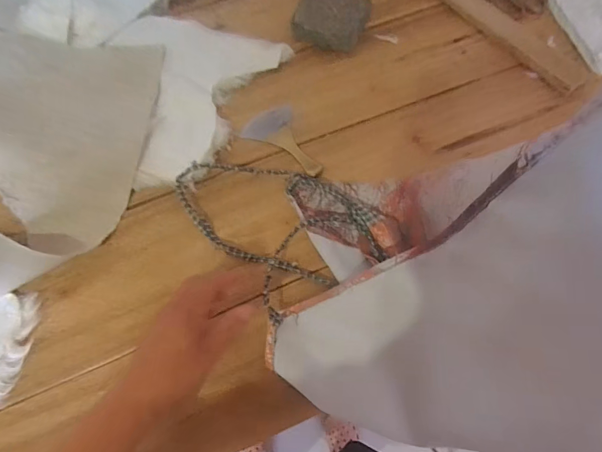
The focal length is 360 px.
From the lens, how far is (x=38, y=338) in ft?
1.448

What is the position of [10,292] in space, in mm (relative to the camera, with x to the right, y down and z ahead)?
(-361, 84, 467)

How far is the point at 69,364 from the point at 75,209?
0.195m

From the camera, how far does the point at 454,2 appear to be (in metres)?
0.646

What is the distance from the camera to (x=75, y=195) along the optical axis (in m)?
0.489

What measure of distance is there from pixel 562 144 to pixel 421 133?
0.356 m

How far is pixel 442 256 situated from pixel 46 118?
1.759 ft

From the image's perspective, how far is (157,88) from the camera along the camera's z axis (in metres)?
0.575

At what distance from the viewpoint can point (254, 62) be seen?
59.0cm

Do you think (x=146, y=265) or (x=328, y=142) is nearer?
(x=146, y=265)

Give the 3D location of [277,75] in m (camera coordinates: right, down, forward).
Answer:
(-0.036, -0.241, 0.591)

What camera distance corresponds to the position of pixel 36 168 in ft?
1.559

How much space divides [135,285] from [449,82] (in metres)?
0.549

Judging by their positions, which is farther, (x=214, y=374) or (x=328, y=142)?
(x=328, y=142)

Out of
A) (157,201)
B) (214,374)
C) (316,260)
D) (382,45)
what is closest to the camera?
(214,374)

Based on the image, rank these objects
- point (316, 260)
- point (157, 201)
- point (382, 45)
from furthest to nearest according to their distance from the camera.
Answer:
point (382, 45)
point (157, 201)
point (316, 260)

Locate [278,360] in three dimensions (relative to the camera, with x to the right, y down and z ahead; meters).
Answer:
(-0.024, 0.150, 0.397)

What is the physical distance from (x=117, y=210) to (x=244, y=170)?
179 millimetres

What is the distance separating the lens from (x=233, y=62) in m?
0.584

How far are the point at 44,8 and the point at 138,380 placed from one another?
25.97 inches

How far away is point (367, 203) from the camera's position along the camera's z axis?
0.485 meters

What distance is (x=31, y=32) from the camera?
1.980ft

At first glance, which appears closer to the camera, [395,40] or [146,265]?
[146,265]
